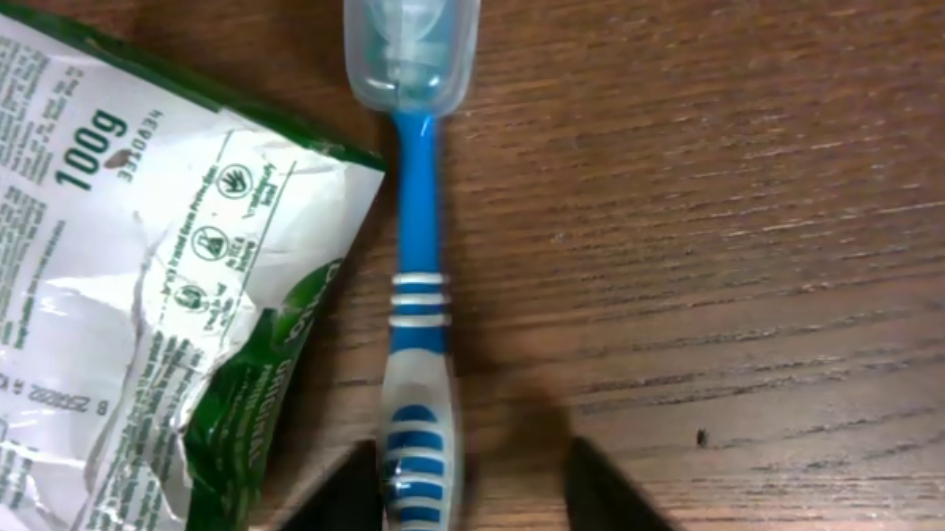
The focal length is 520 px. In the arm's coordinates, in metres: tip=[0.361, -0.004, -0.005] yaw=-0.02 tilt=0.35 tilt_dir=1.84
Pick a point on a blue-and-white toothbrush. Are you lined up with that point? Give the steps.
Blue-and-white toothbrush: at (417, 298)
Spot straight below the gripper: (474, 465)
Error right in the picture ~ -0.009 m
Error up in the picture ~ 0.032 m
Picture right, in the arm's axes = (cos(yaw), sin(yaw)) = (cos(-0.02), sin(-0.02)) = (1.000, -0.020)
Picture up, in the arm's axes = (-sin(yaw), cos(yaw)) = (0.020, 1.000)
Move = error right * picture right + error up * picture up = -0.009 * (1.000, -0.020) + 0.032 * (0.020, 1.000) = (-0.008, 0.032) m
Goal = tip + move = (0.361, -0.004) + (-0.008, 0.032) = (0.353, 0.028) m
Distance to move = sqrt((-0.008)**2 + 0.032**2) = 0.033 m
Lined up (within 0.02 m)? 0.033 >= 0.02, so no
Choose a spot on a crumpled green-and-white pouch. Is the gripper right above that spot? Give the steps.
Crumpled green-and-white pouch: at (146, 298)
Spot straight below the gripper: (474, 465)
Error right in the picture ~ -0.040 m
Error up in the picture ~ 0.034 m
Picture right, in the arm's axes = (cos(yaw), sin(yaw)) = (cos(-0.02), sin(-0.02)) = (1.000, -0.020)
Picture up, in the arm's axes = (-sin(yaw), cos(yaw)) = (0.020, 1.000)
Move = error right * picture right + error up * picture up = -0.040 * (1.000, -0.020) + 0.034 * (0.020, 1.000) = (-0.039, 0.035) m
Goal = tip + move = (0.361, -0.004) + (-0.039, 0.035) = (0.322, 0.031) m
Distance to move = sqrt((-0.039)**2 + 0.035**2) = 0.052 m
Lined up (within 0.02 m)? 0.052 >= 0.02, so no
